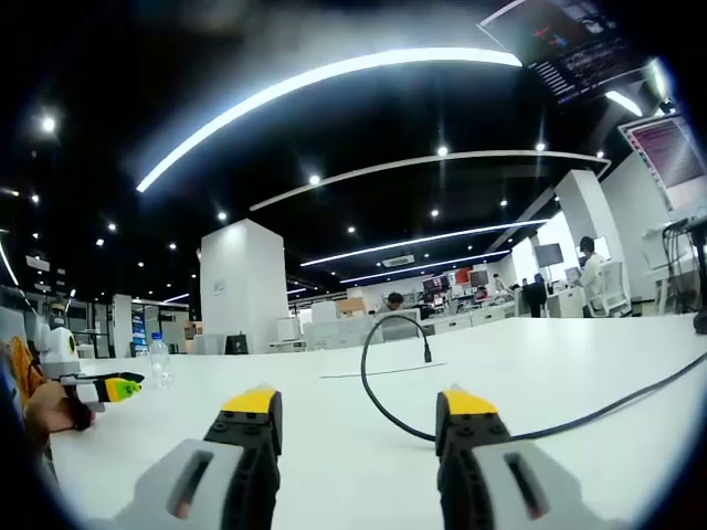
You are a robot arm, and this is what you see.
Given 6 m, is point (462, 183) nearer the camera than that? yes
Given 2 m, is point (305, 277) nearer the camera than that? no
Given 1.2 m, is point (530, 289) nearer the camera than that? no
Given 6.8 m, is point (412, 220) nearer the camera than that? yes
